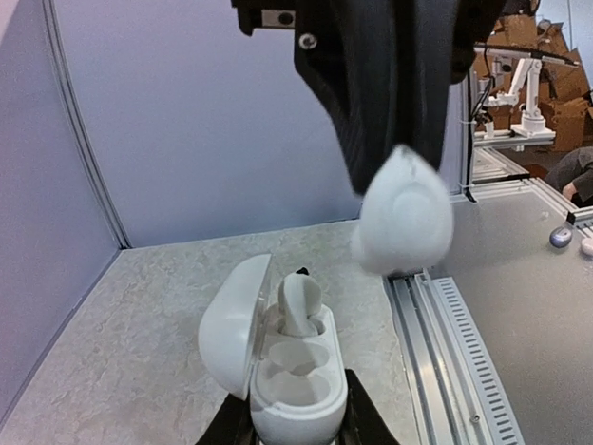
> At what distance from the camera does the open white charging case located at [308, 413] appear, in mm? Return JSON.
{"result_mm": 62}
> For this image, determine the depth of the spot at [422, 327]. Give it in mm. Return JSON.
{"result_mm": 463}
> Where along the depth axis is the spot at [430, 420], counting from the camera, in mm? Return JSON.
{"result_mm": 327}
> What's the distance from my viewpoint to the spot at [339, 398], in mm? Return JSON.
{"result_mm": 67}
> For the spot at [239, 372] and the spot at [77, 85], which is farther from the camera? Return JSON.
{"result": "spot at [77, 85]"}
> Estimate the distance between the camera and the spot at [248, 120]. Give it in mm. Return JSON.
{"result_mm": 742}
